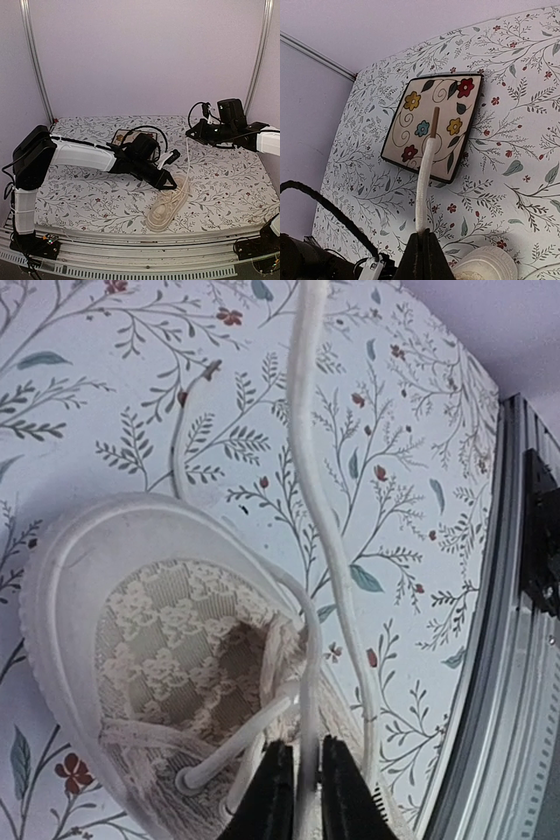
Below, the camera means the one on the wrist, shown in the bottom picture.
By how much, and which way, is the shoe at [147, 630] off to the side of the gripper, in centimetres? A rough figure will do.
5 centimetres to the left

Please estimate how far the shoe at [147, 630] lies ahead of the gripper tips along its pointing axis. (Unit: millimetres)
Around 28 millimetres

